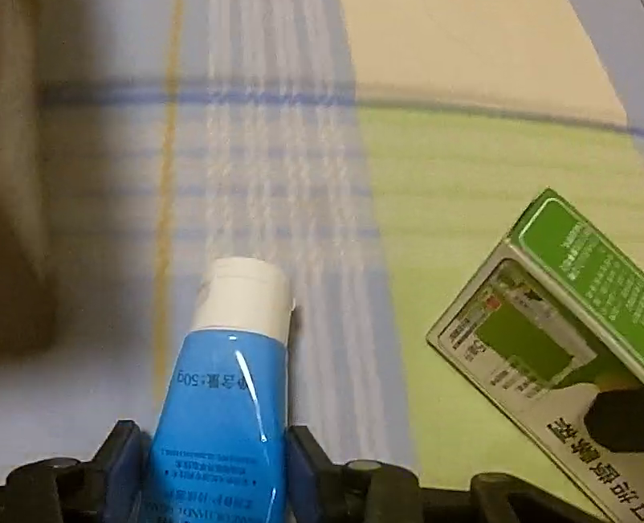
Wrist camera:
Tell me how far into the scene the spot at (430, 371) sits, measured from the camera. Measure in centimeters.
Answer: 19.0 cm.
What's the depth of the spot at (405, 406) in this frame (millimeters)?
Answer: 182 mm.
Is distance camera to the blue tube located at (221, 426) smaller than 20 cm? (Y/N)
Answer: Y.
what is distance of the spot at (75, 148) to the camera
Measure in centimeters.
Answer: 20.5 cm.
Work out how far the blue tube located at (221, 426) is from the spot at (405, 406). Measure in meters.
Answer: 0.065 m.
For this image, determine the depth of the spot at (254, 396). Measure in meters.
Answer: 0.148 m.
